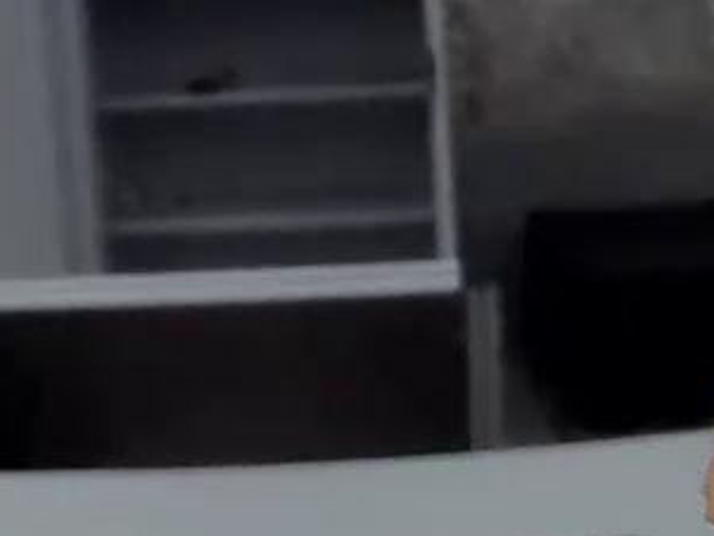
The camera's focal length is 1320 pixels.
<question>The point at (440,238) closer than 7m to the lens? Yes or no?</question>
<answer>yes</answer>
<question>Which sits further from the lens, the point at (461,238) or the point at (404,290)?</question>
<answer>point at (461,238)</answer>
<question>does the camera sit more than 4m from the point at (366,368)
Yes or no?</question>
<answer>no</answer>
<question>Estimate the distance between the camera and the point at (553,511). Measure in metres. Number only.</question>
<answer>1.1</answer>
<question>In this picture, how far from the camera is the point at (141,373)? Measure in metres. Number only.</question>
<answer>1.8</answer>
